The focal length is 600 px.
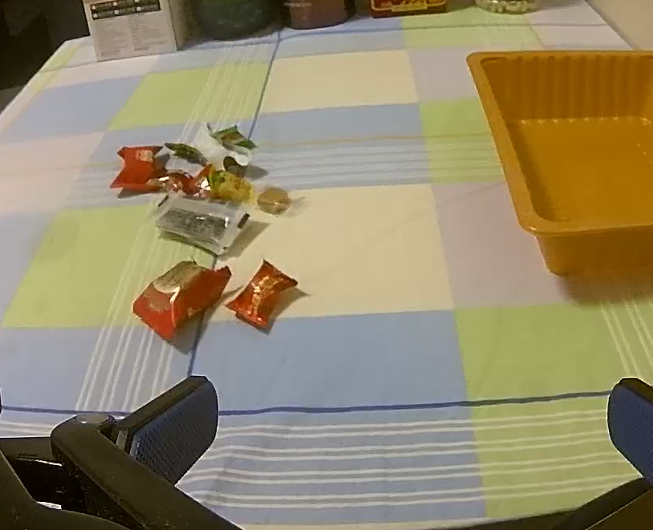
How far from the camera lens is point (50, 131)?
0.675 m

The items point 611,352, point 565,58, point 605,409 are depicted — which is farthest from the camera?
point 565,58

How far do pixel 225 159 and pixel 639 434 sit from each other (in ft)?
1.518

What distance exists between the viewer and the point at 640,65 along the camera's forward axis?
510 mm

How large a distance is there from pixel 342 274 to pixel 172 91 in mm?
410

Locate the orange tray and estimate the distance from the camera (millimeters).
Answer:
(636,166), 480 millimeters

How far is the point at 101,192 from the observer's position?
557 millimetres

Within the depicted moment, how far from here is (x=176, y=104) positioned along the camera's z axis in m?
0.676

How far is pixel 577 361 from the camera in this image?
34.2cm

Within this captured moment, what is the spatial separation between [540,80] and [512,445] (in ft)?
1.215

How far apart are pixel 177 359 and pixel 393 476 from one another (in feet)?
0.545

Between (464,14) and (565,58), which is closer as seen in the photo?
(565,58)

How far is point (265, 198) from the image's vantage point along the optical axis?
0.497 m

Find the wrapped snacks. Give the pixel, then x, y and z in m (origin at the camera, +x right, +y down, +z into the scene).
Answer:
[207,214], at (-0.095, -0.039, 0.473)

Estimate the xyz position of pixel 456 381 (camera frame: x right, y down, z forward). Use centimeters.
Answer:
(7.6, 7.0, 34.8)

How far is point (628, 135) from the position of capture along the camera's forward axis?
51.4 cm

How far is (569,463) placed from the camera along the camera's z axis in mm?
294

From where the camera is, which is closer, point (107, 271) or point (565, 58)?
point (107, 271)

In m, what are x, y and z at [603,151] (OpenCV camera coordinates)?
(0.251, -0.103, 0.500)
